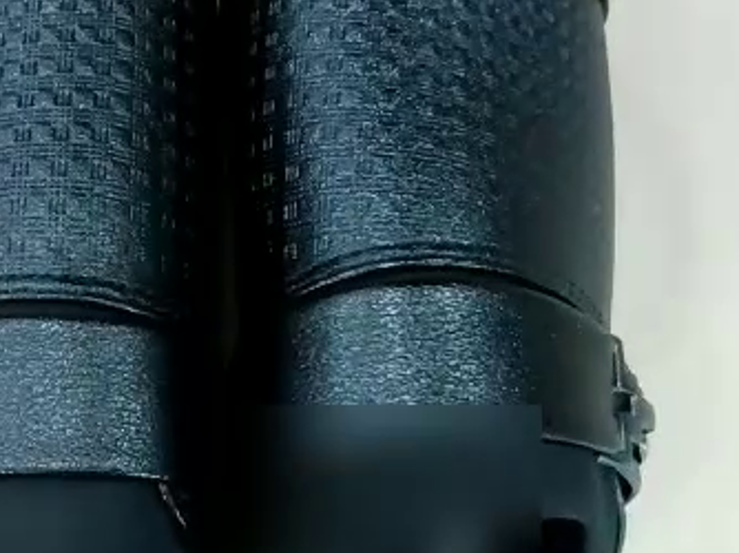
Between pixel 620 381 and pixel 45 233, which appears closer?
pixel 45 233

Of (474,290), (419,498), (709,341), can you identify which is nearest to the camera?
(419,498)

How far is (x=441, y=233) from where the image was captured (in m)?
0.12

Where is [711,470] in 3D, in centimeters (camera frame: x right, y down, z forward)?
(11.6, 6.2, 24.7)

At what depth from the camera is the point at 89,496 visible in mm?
97

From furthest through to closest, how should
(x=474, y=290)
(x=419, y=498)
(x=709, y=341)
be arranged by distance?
(x=709, y=341)
(x=474, y=290)
(x=419, y=498)

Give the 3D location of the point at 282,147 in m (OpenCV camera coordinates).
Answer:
(-0.013, -0.020, 0.122)

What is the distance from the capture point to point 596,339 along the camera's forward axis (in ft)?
0.41

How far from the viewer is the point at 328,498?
0.10m

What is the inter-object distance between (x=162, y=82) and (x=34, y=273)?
0.04 m

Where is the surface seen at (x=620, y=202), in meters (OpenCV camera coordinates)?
(0.071, -0.021, 0.218)

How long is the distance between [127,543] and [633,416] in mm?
84

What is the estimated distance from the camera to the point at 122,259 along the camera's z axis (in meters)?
0.11

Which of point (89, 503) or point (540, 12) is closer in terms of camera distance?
point (89, 503)

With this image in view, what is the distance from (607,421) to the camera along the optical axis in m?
0.12

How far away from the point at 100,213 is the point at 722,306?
0.633 feet

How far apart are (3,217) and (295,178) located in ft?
0.14

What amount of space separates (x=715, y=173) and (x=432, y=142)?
14.0 cm

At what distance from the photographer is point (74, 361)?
0.335 feet

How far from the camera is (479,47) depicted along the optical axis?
12.1cm

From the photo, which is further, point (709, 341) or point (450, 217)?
point (709, 341)

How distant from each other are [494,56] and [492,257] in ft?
0.10

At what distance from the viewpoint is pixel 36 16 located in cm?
11.0
